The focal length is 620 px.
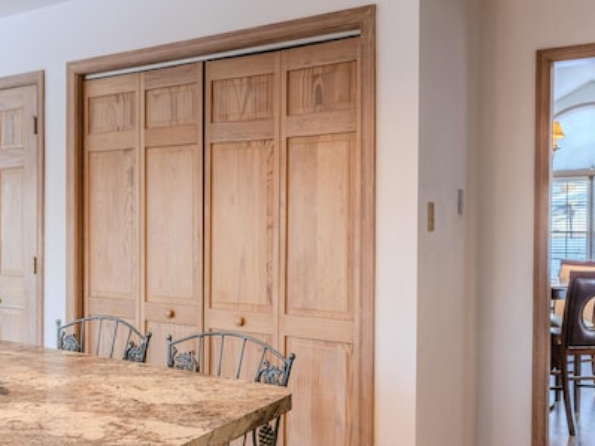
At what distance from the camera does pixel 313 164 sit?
8.39 feet

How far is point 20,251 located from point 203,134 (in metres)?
1.36

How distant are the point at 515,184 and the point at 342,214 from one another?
3.64 feet

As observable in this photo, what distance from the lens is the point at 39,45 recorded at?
10.7 feet

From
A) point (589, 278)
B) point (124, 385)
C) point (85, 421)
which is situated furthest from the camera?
point (589, 278)

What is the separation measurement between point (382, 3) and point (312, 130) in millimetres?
540

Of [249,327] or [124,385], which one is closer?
[124,385]

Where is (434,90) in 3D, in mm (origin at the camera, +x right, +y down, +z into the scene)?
(528, -515, 2490)

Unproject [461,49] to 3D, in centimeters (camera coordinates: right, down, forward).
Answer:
(73, -77, 288)

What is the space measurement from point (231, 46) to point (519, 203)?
1584 mm

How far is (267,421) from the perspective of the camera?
1516 millimetres

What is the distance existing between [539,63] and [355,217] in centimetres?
137

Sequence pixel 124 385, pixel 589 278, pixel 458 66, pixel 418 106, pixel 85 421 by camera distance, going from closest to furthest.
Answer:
pixel 85 421 → pixel 124 385 → pixel 418 106 → pixel 458 66 → pixel 589 278

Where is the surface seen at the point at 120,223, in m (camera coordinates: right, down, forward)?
(-0.89, 0.00, 3.04)

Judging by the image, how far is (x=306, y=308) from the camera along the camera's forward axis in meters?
2.56

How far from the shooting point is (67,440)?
46.9 inches

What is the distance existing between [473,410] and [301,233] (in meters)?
1.33

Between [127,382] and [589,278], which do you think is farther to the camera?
[589,278]

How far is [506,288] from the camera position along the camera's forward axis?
3.16 m

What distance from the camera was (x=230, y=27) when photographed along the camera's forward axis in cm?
268

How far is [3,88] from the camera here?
132 inches

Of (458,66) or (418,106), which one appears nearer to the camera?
(418,106)

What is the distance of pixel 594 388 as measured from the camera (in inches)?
196
